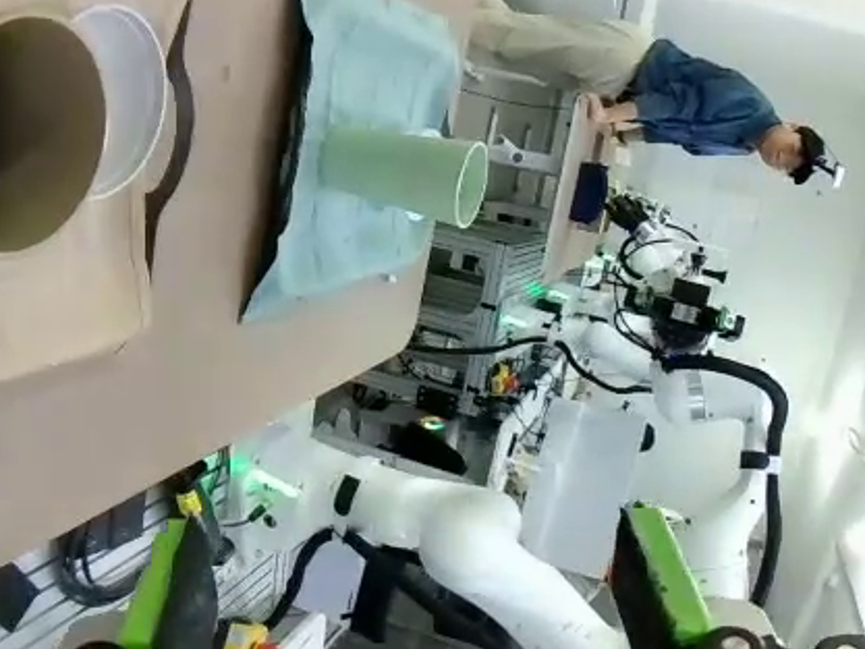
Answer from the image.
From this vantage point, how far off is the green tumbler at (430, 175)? Around 70.2cm.
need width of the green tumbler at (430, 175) It's about 7.1cm across.
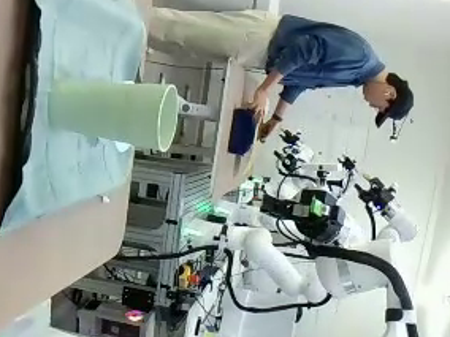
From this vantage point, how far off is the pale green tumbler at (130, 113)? Around 69.4cm.
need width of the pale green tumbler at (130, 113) It's about 7.3cm across.
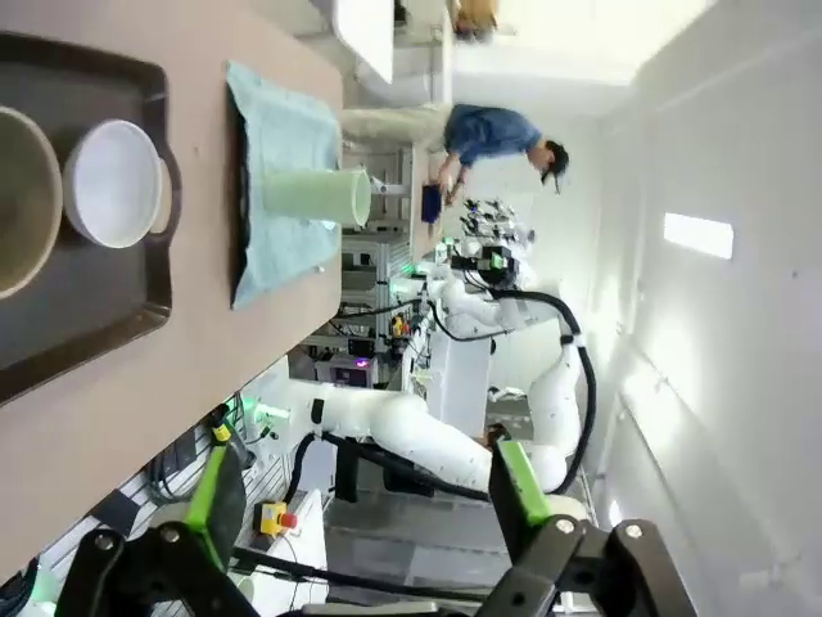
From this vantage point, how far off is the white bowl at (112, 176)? Around 37.3cm.
